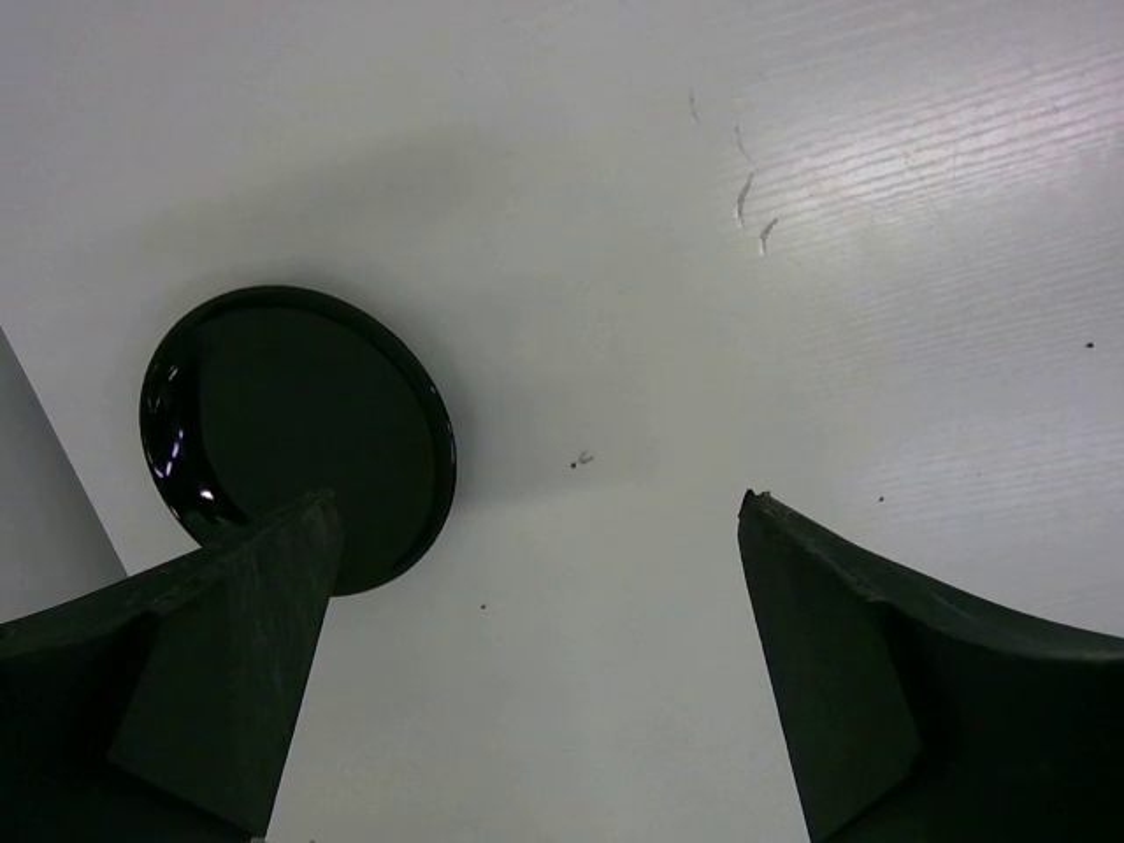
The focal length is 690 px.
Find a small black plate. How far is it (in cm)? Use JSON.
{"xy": [278, 396], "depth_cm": 30.8}
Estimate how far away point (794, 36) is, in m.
0.252
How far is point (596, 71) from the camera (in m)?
0.263
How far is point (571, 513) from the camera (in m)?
0.324
